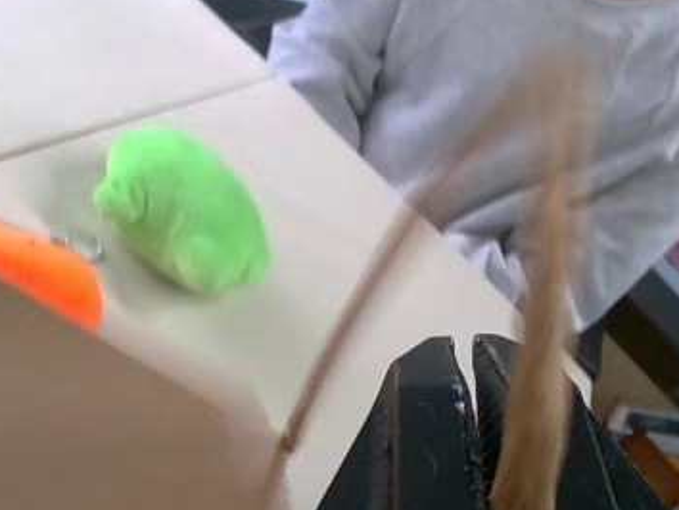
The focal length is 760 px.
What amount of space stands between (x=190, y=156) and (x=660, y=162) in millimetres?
533

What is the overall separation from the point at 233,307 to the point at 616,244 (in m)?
0.511

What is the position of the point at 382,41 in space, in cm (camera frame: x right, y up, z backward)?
(4.9, 23.5, -85.0)

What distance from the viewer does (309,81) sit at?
2.727ft

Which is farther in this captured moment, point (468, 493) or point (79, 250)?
point (79, 250)

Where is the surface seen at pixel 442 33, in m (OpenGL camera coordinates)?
(0.109, 0.232, -0.804)

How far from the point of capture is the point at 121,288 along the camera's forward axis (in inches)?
14.07

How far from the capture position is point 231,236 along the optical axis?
36.9 centimetres

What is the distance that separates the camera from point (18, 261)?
0.885 ft

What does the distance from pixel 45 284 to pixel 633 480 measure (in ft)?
0.798

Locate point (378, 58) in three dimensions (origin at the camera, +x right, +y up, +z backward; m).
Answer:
(0.046, 0.220, -0.866)

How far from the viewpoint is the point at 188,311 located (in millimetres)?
377

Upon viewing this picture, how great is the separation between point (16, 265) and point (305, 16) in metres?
0.650

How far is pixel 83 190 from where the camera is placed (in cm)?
38.8

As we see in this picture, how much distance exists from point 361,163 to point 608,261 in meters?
0.310

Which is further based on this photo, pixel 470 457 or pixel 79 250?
pixel 79 250

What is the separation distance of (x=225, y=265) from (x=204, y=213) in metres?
0.026

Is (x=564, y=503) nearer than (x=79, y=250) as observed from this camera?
Yes

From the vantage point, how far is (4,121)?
385 millimetres

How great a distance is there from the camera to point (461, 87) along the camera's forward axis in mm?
800

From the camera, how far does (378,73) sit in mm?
882
